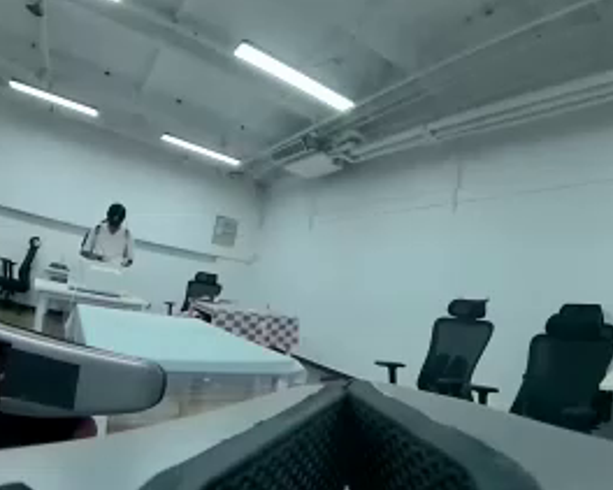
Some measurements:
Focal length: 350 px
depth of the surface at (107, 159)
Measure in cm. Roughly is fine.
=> 508 centimetres.
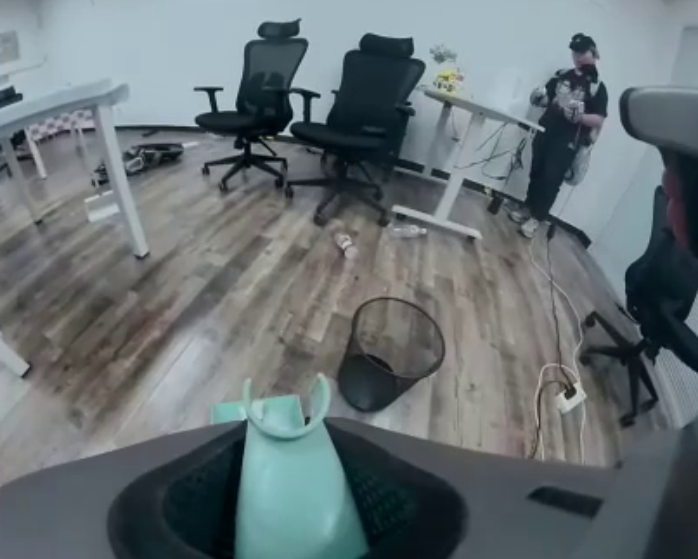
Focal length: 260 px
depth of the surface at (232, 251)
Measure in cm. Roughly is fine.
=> 107 centimetres.
